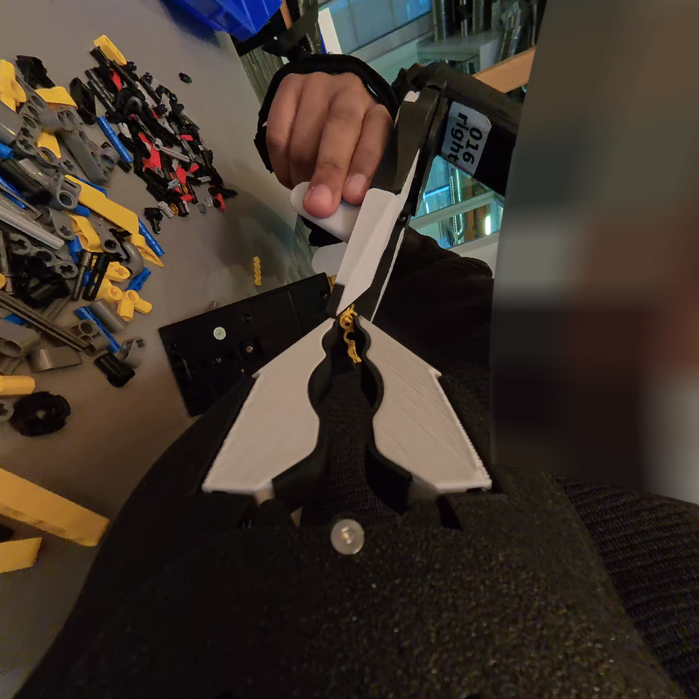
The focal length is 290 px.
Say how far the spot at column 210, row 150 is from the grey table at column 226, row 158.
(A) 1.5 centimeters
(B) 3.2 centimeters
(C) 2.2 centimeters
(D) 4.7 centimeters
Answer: D
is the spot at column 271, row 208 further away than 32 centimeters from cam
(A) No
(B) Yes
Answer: B
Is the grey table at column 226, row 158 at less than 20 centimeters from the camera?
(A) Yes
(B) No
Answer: B
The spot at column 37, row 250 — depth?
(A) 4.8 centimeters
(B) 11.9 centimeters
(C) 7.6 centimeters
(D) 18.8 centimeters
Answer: B
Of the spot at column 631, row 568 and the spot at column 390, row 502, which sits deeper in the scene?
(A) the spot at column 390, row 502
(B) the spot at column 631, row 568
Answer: B
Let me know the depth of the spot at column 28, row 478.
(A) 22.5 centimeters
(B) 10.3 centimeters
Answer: B
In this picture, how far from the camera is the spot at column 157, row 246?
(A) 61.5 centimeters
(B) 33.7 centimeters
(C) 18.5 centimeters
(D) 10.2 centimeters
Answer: C
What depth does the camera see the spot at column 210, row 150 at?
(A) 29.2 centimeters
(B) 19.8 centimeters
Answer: A
